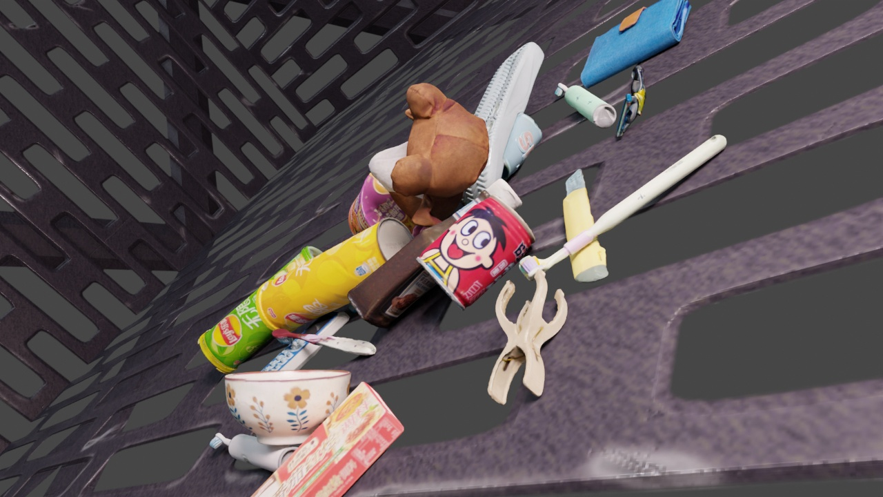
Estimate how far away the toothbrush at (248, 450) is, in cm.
64.0
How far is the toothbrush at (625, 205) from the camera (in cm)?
49.6
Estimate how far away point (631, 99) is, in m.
0.67
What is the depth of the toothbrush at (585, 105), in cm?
78.1
